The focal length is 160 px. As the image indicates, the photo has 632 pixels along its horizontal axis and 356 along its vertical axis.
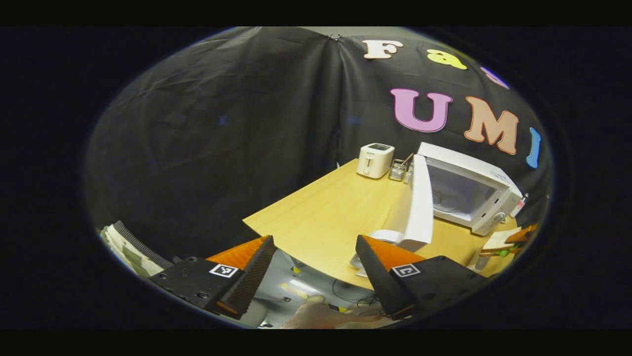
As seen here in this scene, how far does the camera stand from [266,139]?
0.588m

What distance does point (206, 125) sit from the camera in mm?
396

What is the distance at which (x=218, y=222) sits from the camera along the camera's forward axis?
0.541m

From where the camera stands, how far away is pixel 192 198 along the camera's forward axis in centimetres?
43.4

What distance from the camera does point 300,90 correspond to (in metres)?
0.598

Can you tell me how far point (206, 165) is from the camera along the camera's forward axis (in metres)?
0.444

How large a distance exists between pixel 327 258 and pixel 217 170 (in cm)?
47.5

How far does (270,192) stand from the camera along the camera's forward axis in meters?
0.702

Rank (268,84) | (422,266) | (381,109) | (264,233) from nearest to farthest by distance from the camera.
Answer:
(422,266) → (264,233) → (268,84) → (381,109)

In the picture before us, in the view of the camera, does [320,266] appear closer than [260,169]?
Yes

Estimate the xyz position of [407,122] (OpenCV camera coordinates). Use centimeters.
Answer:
(46.2, -32.9, 65.2)

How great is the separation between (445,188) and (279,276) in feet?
3.016

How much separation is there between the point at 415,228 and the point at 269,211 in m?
0.422

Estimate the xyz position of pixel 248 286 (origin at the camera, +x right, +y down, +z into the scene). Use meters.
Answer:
(-0.042, 0.073, 0.069)

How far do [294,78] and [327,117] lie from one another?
0.316 m

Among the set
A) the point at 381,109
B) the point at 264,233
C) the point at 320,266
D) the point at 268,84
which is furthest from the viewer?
the point at 381,109

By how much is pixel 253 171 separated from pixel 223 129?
0.751 ft

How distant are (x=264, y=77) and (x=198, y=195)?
0.557 meters

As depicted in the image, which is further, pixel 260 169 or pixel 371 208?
pixel 260 169

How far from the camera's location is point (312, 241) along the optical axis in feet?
1.222

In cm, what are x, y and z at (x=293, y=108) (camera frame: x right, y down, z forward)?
(-9.9, -35.4, 61.2)

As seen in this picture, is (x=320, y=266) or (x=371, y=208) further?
(x=371, y=208)

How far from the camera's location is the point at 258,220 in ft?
1.411
